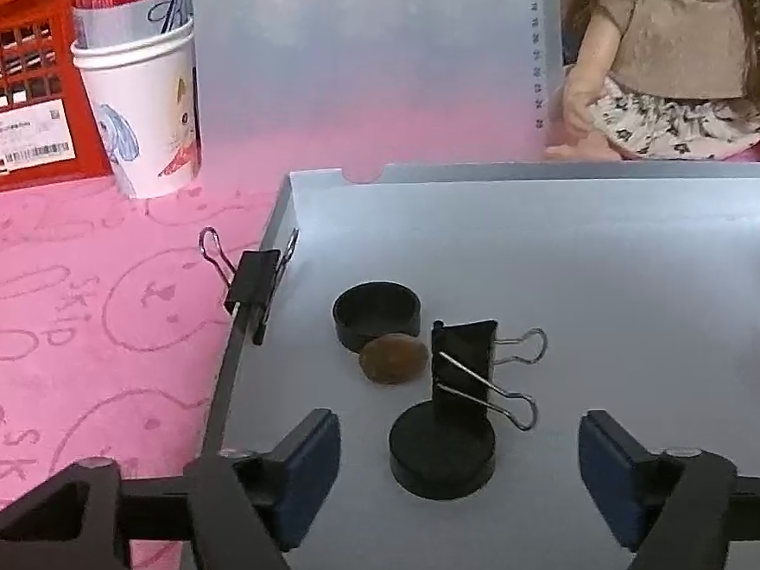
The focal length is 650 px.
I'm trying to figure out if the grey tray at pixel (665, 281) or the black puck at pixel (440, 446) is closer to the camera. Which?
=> The black puck is closest.
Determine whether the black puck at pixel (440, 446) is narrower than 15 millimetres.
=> No
